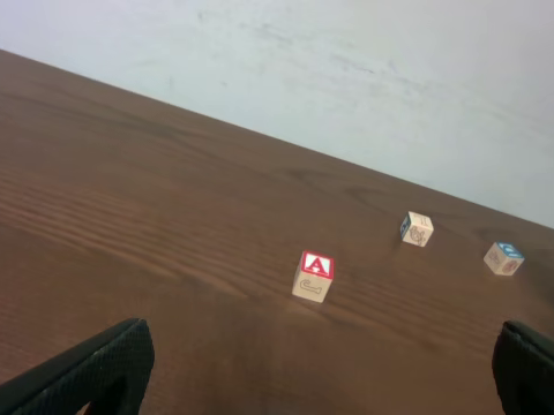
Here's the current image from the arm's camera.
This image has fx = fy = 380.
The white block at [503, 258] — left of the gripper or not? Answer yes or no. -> no
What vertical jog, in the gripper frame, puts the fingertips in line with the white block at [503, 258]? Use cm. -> down by 19.0 cm
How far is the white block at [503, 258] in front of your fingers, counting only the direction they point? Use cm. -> approximately 31.9 cm
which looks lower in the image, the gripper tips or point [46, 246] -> the gripper tips
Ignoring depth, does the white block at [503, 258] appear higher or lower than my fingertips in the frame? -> higher
